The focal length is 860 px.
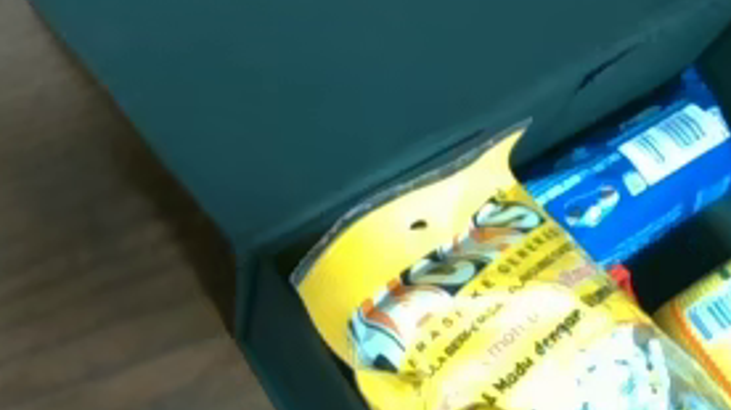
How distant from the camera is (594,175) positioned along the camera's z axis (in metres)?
0.303

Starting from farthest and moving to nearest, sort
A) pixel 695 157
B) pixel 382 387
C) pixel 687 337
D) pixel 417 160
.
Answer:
1. pixel 695 157
2. pixel 687 337
3. pixel 417 160
4. pixel 382 387

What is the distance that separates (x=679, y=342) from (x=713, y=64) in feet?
0.360

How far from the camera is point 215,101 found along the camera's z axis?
265 mm

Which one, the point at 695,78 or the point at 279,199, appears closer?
the point at 279,199

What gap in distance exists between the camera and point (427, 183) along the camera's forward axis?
250 millimetres

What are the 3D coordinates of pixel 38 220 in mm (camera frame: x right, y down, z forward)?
(-120, 6, 304)

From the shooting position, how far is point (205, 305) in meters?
0.303

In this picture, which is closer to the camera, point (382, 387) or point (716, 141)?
point (382, 387)

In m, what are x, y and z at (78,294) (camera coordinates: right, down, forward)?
(-0.102, 0.032, 0.295)

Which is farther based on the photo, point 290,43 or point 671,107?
point 671,107

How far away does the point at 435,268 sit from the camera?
246 mm

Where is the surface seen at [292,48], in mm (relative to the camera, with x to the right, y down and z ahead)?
(-25, -51, 282)

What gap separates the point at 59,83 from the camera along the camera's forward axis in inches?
12.92

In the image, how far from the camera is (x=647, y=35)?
0.281m

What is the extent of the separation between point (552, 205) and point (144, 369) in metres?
0.150

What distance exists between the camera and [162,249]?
30.8cm

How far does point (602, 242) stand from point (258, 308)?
0.392 feet

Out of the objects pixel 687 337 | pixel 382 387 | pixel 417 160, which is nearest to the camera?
pixel 382 387

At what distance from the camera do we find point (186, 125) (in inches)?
10.19

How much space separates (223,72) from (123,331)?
3.81 inches

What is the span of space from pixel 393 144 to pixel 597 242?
0.089 metres

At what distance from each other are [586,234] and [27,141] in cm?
20.5
